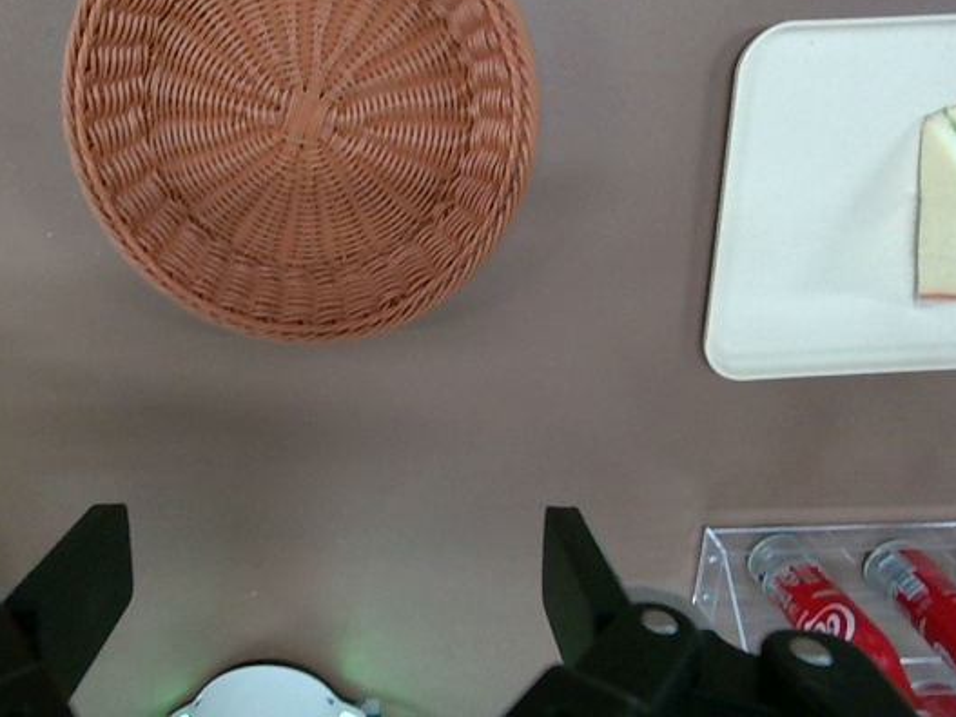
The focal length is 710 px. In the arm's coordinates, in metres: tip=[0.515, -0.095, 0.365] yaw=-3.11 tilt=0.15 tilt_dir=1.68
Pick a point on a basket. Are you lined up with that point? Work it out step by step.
Basket: pixel (303, 104)
Where the gripper would land: (368, 209)
Error right in the image ≈ -0.041 m
Error up in the image ≈ 0.072 m
Image right, in the arm's axes = (cos(yaw), sin(yaw)) = (cos(-3.11), sin(-3.11)) = (-1.000, -0.032)
Image up, in the arm's axes = (-sin(yaw), cos(yaw)) = (0.032, -1.000)
Move = error right · image right + error up · image up = -0.041 · (-1.000, -0.032) + 0.072 · (0.032, -1.000) = (0.043, -0.071) m
New position = tip + move = (0.515, -0.095) + (0.043, -0.071) = (0.558, -0.166) m
Distance to move = √(0.043² + (-0.071)²) = 0.083 m
Lined up (within 0.02 m)? 0.083 ≥ 0.02, so no
